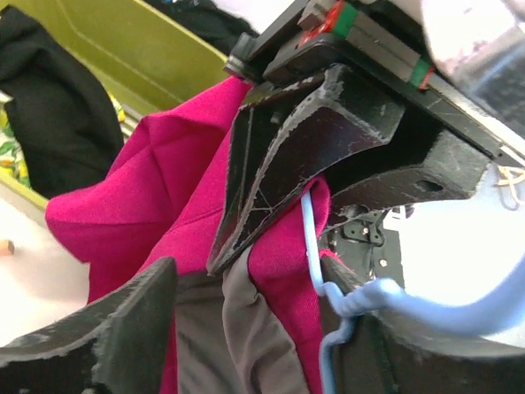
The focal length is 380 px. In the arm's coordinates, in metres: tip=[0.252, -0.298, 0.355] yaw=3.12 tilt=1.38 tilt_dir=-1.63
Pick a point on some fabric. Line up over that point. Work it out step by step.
Fabric: pixel (60, 112)
Where the gripper would land: (241, 268)
Offset right in the picture ≈ -0.170 m
Offset up in the picture ≈ 0.248 m
Picture right, in the arm's axes = (cos(yaw), sin(yaw)) = (cos(3.12), sin(3.12)) = (-1.000, 0.022)
Picture up, in the arm's axes = (-sin(yaw), cos(yaw)) = (-0.022, -1.000)
Move = offset right · picture right + offset up · picture up = -0.170 · (-1.000, 0.022) + 0.248 · (-0.022, -1.000) = (0.165, -0.252) m
Target = tip + move = (0.252, -0.298) + (0.165, -0.252) = (0.417, -0.550) m
Distance to move = √(0.165² + (-0.252)²) = 0.301 m
Lined up before moving (within 0.02 m)? 0.301 ≥ 0.02, so no
